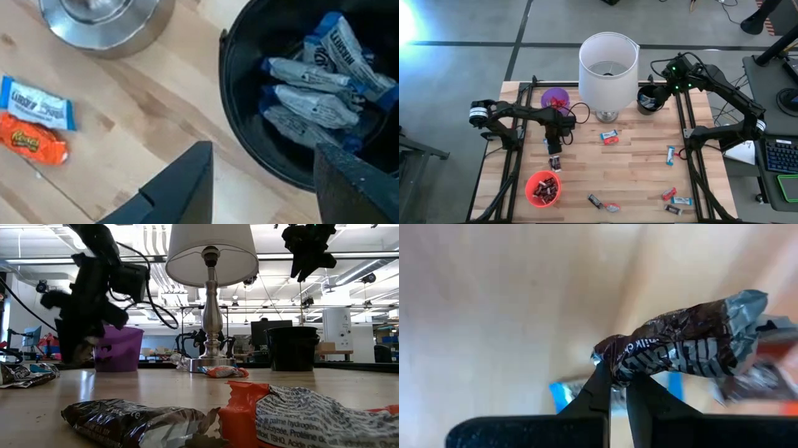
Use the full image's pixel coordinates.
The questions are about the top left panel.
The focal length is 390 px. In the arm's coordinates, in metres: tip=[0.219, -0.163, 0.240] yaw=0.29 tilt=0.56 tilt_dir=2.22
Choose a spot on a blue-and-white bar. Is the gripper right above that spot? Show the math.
Blue-and-white bar: pixel (38, 106)
Spot straight below the gripper: (308, 162)
Gap right in the picture: about -0.254 m
Gap up in the picture: about 0.051 m
Picture right, in the arm's axes = (cos(yaw), sin(yaw)) = (cos(0.29), sin(0.29)) = (0.958, 0.286)
Picture up, in the arm's axes = (-sin(yaw), cos(yaw)) = (-0.286, 0.958)
Move = gap right * picture right + gap up * picture up = -0.254 * (0.958, 0.286) + 0.051 * (-0.286, 0.958) = (-0.258, -0.024) m
Target = tip + move = (0.219, -0.163) + (-0.258, -0.024) = (-0.039, -0.187) m
Length of the move = sqrt((-0.258)^2 + (-0.024)^2) = 0.259 m
Lined up (within 0.02 m)? 0.259 >= 0.02, so no
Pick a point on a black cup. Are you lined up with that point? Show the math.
Black cup: pixel (344, 70)
Spot straight below the gripper: (308, 162)
Gap right in the picture: about 0.031 m
Gap up in the picture: about 0.072 m
Picture right, in the arm's axes = (cos(yaw), sin(yaw)) = (cos(0.29), sin(0.29)) = (0.958, 0.286)
Picture up, in the arm's axes = (-sin(yaw), cos(yaw)) = (-0.286, 0.958)
Move = gap right * picture right + gap up * picture up = 0.031 * (0.958, 0.286) + 0.072 * (-0.286, 0.958) = (0.009, 0.078) m
Target = tip + move = (0.219, -0.163) + (0.009, 0.078) = (0.228, -0.085) m
Length of the move = sqrt(0.009^2 + 0.078^2) = 0.079 m
Lined up (within 0.02 m)? 0.079 >= 0.02, so no
